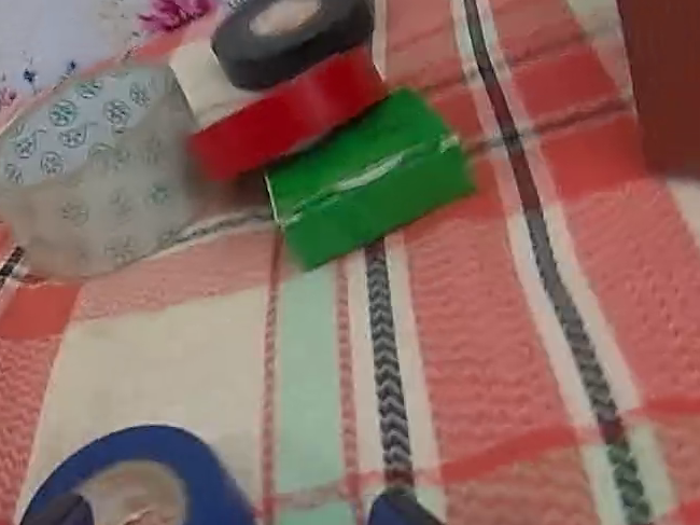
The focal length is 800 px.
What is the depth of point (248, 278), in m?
0.254
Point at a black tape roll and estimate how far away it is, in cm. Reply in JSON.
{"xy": [275, 37], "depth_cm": 34.3}
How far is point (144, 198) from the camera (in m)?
0.284
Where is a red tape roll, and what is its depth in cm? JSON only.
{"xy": [293, 114], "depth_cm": 25.1}
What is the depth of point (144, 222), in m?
0.287
